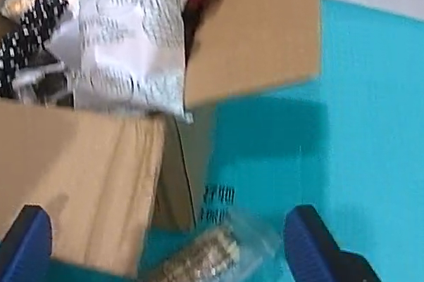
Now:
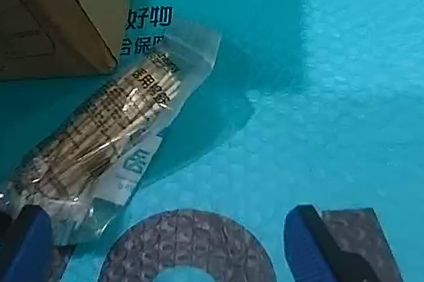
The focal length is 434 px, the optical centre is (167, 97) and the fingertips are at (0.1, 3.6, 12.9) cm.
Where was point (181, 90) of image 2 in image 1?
[241, 257]
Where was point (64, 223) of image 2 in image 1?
out of view
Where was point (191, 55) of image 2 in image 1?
[249, 234]
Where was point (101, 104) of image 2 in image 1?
[188, 259]
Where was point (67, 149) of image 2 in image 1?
out of view
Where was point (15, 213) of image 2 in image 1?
out of view
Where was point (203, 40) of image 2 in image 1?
[262, 229]
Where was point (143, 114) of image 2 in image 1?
[215, 269]
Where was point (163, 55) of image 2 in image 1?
[229, 228]
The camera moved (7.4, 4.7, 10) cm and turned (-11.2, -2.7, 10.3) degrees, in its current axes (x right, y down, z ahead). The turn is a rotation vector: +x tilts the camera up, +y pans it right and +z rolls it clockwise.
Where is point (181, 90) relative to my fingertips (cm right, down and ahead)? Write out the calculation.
In image 1: (241, 257)
Lens distortion: too large to triangulate
Estimated depth: about 19.7 cm
Right of the camera = (x - centre x) * depth / focal length = (181 - 167) * 19.7 / 434 = 0.6 cm
Down from the camera = (y - centre y) * depth / focal length = (90 - 97) * 19.7 / 434 = -0.3 cm
Offset = (right, down, depth) - fingertips = (0.6, -0.3, 19.7) - (0.1, 3.6, 12.9) = (0.5, -3.9, 6.8) cm
Between the fingers? no
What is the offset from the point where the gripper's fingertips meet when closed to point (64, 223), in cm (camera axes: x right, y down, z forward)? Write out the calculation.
In image 1: out of view, so can't triangulate
Estimated depth: about 18.4 cm
Right of the camera: about -4.6 cm
Down from the camera: about 5.6 cm
Offset = (right, down, depth) - fingertips = (-4.6, 5.6, 18.4) - (0.1, 3.6, 12.9) = (-4.7, 2.0, 5.5) cm
Between the fingers? no
